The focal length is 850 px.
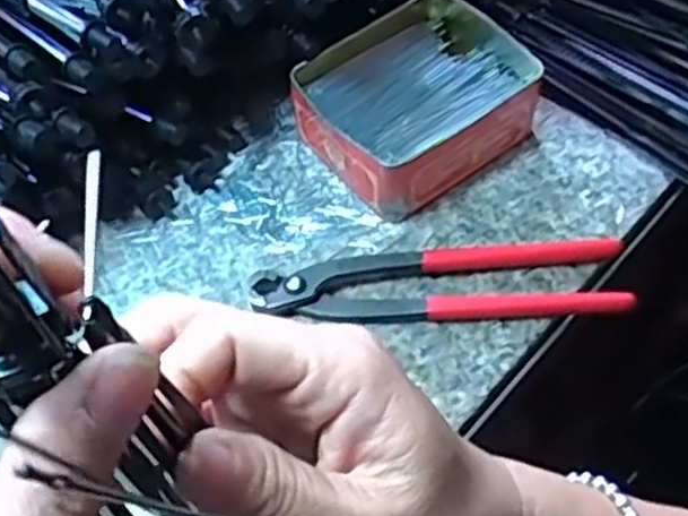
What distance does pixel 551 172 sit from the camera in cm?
50.2

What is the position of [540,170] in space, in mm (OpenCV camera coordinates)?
(116, -52, 504)

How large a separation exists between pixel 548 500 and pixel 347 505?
8.1 cm

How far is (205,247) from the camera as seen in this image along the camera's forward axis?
1.590 feet

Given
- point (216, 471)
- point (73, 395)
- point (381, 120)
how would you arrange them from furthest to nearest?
1. point (381, 120)
2. point (216, 471)
3. point (73, 395)

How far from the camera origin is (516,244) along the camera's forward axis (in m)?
0.474

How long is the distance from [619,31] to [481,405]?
27.3 centimetres

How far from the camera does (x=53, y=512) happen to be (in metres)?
0.137

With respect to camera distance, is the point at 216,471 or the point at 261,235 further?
the point at 261,235

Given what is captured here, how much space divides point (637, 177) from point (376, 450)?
337 mm

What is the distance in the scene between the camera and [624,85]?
20.76 inches

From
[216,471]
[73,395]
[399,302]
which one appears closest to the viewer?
[73,395]

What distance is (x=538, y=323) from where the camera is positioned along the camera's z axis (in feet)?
1.461

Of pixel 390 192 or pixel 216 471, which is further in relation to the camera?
pixel 390 192

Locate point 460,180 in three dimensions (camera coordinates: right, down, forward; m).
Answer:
(0.068, -0.045, 0.498)

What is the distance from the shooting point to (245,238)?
48.5 centimetres

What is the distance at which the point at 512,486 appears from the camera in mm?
251

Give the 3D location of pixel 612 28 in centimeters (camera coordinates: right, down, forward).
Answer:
(17.2, -14.6, 54.8)

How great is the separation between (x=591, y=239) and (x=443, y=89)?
0.127 meters

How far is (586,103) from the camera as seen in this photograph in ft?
1.755

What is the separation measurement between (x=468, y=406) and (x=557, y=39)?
27.0 centimetres

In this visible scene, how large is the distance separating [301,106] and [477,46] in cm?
11.7

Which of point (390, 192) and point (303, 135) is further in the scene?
point (303, 135)
